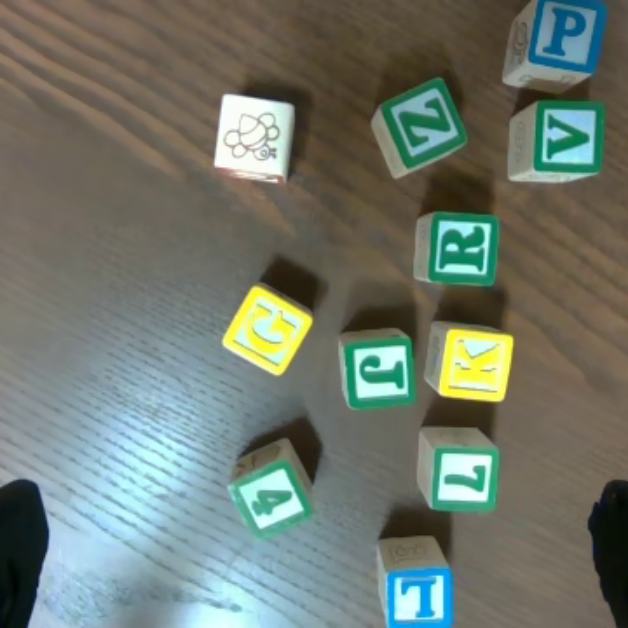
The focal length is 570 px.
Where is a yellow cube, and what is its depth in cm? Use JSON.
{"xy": [269, 325], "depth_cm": 24.6}
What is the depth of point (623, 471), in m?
0.288
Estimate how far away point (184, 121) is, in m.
0.264
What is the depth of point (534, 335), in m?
0.279
